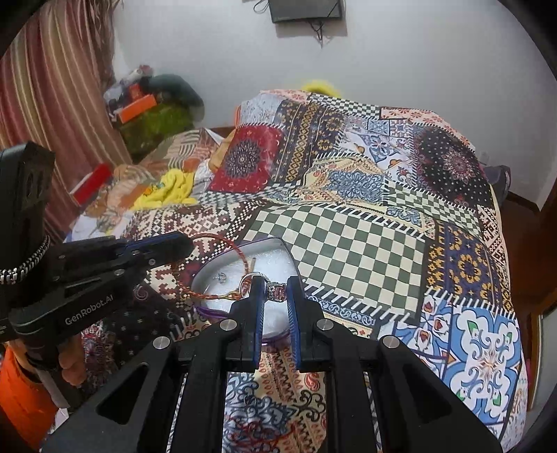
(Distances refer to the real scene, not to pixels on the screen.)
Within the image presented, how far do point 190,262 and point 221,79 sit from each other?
150.7 cm

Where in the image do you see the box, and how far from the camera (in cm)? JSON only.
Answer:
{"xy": [275, 240], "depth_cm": 20.7}

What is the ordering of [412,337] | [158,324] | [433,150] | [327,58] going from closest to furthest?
[412,337] → [158,324] → [433,150] → [327,58]

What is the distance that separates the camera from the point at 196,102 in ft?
4.582

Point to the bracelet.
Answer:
[240, 252]

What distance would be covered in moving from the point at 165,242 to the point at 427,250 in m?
0.268

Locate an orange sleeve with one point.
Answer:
[22,393]

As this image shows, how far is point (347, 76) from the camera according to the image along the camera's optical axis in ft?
3.166

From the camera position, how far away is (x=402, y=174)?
1.351ft

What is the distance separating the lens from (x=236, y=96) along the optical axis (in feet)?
4.301

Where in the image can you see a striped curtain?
[52, 104]

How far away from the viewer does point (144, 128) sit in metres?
1.205

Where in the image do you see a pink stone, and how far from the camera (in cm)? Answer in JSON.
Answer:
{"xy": [277, 292], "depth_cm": 13.2}

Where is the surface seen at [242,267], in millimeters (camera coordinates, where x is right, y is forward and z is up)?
(-27, 196, -34)

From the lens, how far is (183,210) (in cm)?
30.1

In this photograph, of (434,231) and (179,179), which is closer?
(434,231)

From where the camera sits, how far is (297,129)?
1.678 feet

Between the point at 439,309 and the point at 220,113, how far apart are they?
173.3 centimetres

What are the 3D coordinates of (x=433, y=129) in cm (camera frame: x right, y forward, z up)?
(46.0, 43.2, 28.7)

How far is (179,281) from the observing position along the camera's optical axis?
0.233 metres

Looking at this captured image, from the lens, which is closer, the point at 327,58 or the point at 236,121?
the point at 236,121

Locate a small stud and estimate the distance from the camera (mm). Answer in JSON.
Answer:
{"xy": [221, 277], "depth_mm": 194}

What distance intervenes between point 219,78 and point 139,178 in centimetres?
98.4
